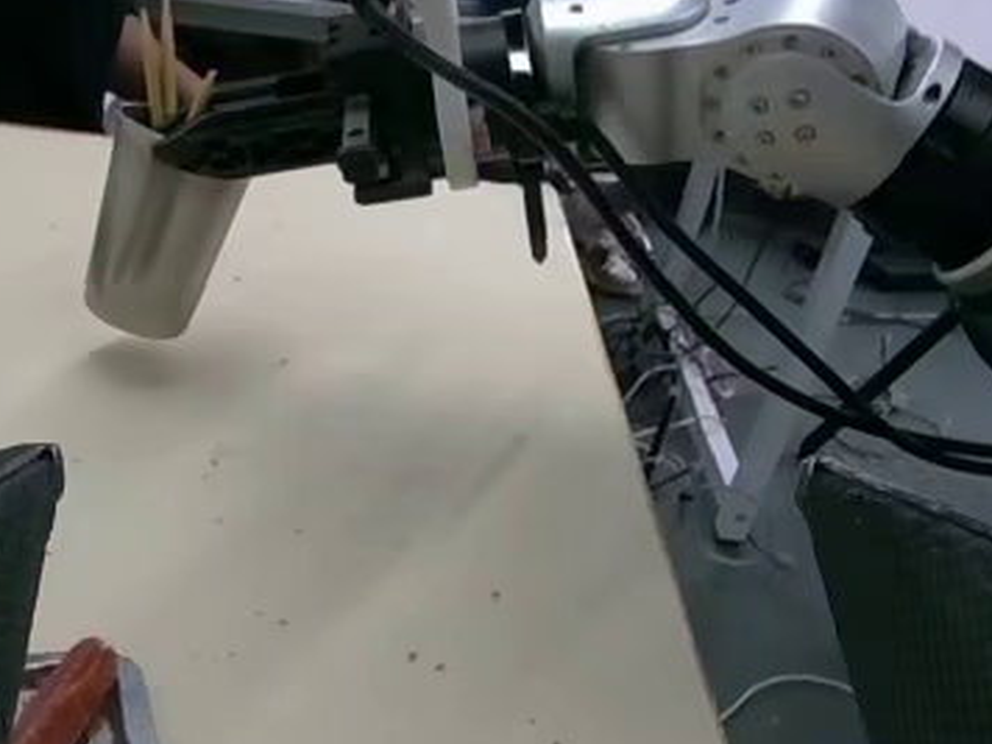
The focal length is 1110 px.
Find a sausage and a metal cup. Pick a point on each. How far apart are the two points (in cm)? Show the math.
Sausage: pixel (57, 717), depth ~ 30.2 cm
Metal cup: pixel (163, 221), depth ~ 44.4 cm
Gap in the image plane ~ 16.2 cm
Depth gap = 44.4 - 30.2 = 14.2 cm
Total distance = sqrt(gap in the image plane**2 + depth gap**2) = sqrt(16.2**2 + 14.2**2) = 21.5 cm
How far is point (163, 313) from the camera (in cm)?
47.6
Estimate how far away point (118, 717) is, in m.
0.315
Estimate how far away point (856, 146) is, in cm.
34.7
